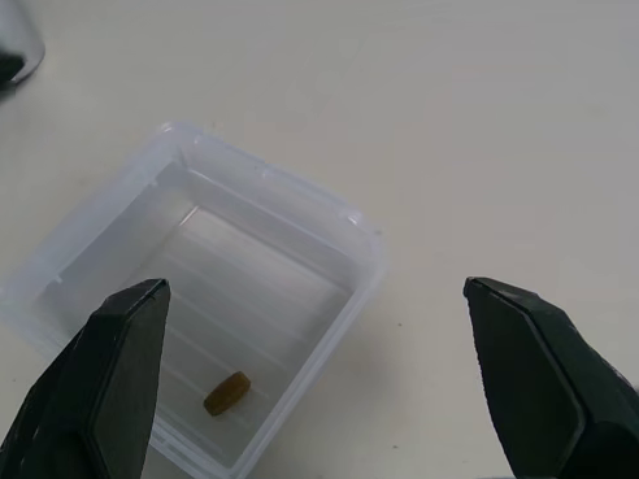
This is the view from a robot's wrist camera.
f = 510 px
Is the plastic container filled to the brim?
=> No, it is mostly empty.
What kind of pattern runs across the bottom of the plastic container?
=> Straight parallel lines
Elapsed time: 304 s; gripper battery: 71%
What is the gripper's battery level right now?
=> 71%
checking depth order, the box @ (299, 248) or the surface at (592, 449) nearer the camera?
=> surface at (592, 449)
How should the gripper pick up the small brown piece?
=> Gently, across its narrower sides
